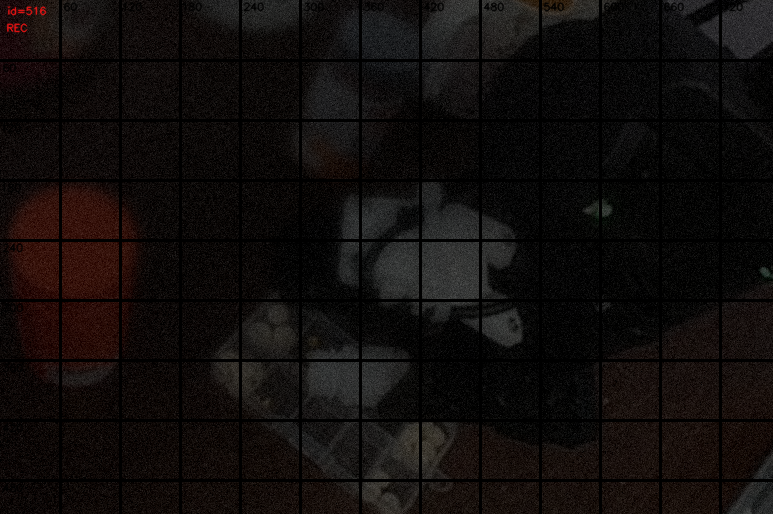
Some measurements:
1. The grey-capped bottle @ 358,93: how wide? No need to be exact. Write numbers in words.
five centimetres
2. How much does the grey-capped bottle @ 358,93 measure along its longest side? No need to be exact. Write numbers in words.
eleven centimetres
